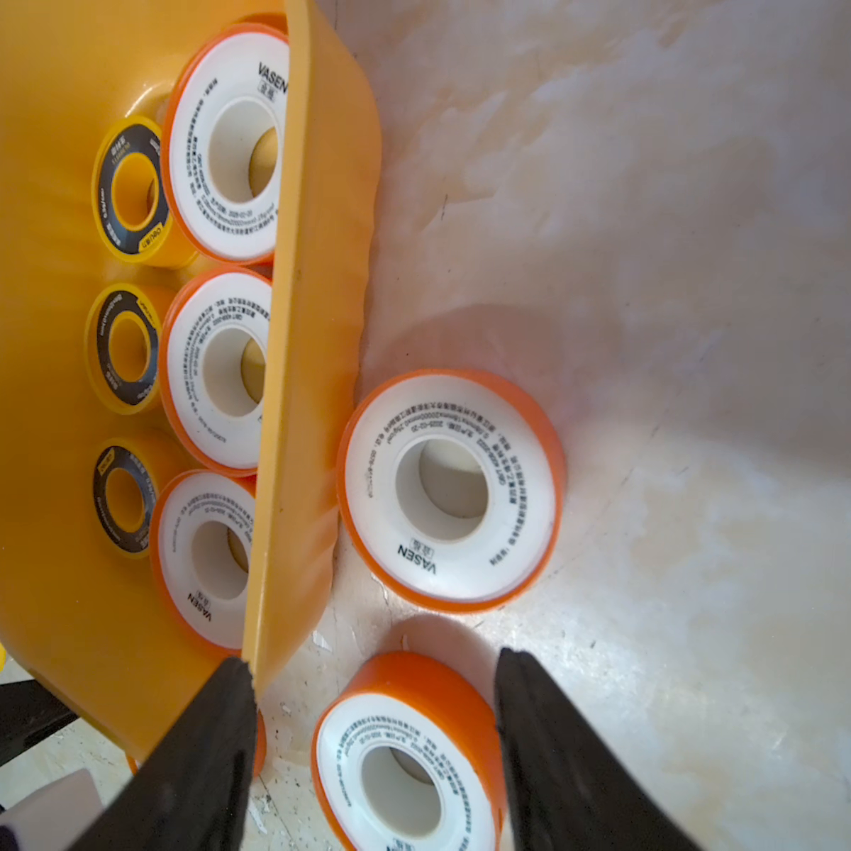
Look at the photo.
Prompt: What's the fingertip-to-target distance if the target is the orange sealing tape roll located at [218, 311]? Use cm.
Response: about 13.8 centimetres

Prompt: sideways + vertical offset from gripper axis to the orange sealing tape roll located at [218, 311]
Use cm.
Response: left by 6.2 centimetres, up by 3.9 centimetres

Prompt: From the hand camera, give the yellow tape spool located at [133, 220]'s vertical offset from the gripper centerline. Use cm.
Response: up by 6.5 centimetres

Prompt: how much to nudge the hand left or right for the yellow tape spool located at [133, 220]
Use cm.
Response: left by 11.0 centimetres

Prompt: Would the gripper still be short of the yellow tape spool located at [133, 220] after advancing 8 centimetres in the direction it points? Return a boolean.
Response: true

